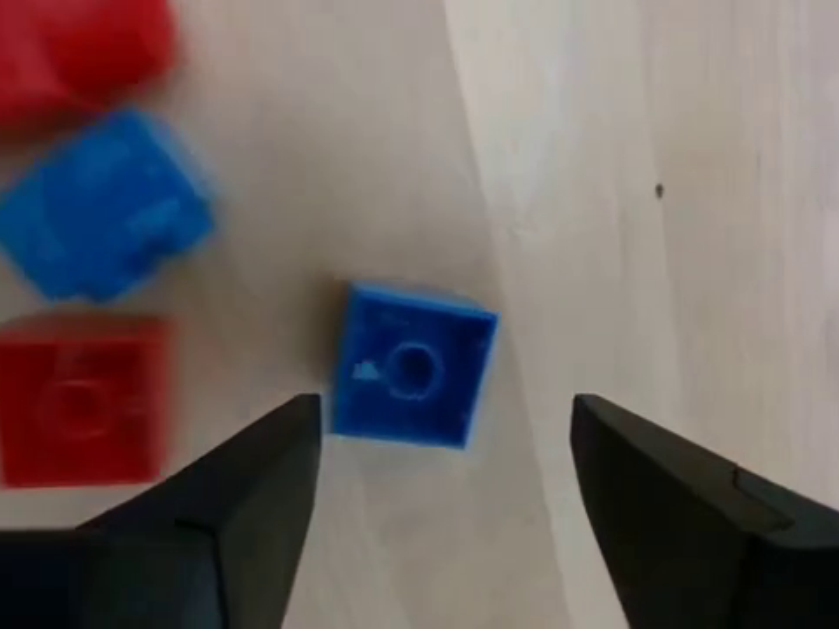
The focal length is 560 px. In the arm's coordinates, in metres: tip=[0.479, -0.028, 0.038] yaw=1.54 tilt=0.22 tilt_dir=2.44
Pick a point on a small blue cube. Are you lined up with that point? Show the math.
Small blue cube: pixel (413, 364)
Where the gripper would land: (425, 378)
Gap right in the image ≈ -0.002 m
Gap up in the image ≈ 0.003 m
Image right, in the arm's axes = (cos(yaw), sin(yaw)) = (cos(1.54), sin(1.54)) = (0.031, 1.000)
Image up, in the arm's axes = (-sin(yaw), cos(yaw)) = (-1.000, 0.031)
Move = gap right * image right + gap up * image up = -0.002 * (0.031, 1.000) + 0.003 * (-1.000, 0.031) = (-0.003, -0.002) m
Target = tip + move = (0.479, -0.028) + (-0.003, -0.002) = (0.476, -0.030) m
Distance to move = sqrt((-0.003)^2 + (-0.002)^2) = 0.004 m
Lined up (within 0.02 m)? 0.004 < 0.02, so yes
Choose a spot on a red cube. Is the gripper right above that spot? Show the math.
Red cube: pixel (74, 400)
Where the gripper would land: (425, 378)
Gap right in the image ≈ -0.075 m
Gap up in the image ≈ -0.001 m
Image right, in the arm's axes = (cos(yaw), sin(yaw)) = (cos(1.54), sin(1.54)) = (0.031, 1.000)
Image up, in the arm's axes = (-sin(yaw), cos(yaw)) = (-1.000, 0.031)
Move = gap right * image right + gap up * image up = -0.075 * (0.031, 1.000) + (-0.001) * (-1.000, 0.031) = (-0.001, -0.075) m
Target = tip + move = (0.479, -0.028) + (-0.001, -0.075) = (0.478, -0.103) m
Distance to move = sqrt((-0.001)^2 + (-0.075)^2) = 0.075 m
Lined up (within 0.02 m)? 0.075 >= 0.02, so no
